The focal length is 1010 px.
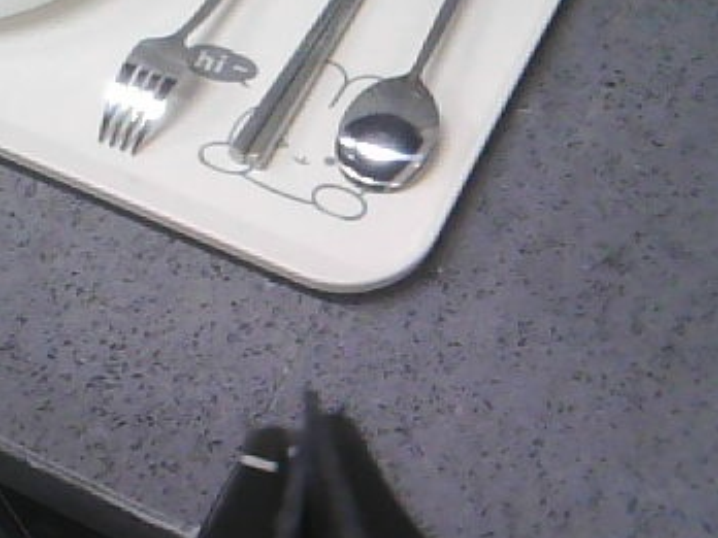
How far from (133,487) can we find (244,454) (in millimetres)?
215

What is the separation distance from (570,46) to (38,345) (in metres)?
0.243

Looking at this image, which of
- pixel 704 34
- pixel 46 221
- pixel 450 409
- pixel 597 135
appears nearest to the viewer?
pixel 450 409

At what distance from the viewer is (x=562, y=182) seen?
1.251ft

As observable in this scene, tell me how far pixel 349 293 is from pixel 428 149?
6.6 cm

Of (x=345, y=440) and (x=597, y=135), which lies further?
(x=597, y=135)

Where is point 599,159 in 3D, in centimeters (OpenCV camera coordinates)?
(9.0, -4.1, 38.8)

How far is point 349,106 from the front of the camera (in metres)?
0.380

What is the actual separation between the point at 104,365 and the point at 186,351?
2.7 centimetres

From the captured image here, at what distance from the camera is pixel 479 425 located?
32.4 cm

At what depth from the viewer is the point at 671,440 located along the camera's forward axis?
0.325 metres

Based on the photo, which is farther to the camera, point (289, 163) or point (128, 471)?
point (289, 163)

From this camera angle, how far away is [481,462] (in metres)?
0.317

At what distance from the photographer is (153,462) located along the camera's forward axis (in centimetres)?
31.0

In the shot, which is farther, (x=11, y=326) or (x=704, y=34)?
(x=704, y=34)

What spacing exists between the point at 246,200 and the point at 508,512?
14.1 cm

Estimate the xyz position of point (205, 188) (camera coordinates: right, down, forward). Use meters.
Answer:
(-0.056, -0.029, 0.368)

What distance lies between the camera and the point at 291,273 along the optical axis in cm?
33.9

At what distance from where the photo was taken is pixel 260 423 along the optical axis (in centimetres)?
31.9

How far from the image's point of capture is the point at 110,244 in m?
0.355

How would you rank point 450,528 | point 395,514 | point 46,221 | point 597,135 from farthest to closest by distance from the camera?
point 597,135 > point 46,221 > point 450,528 > point 395,514

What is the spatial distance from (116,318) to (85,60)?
0.122 metres

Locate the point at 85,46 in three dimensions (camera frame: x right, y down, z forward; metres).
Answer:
(-0.112, -0.091, 0.406)
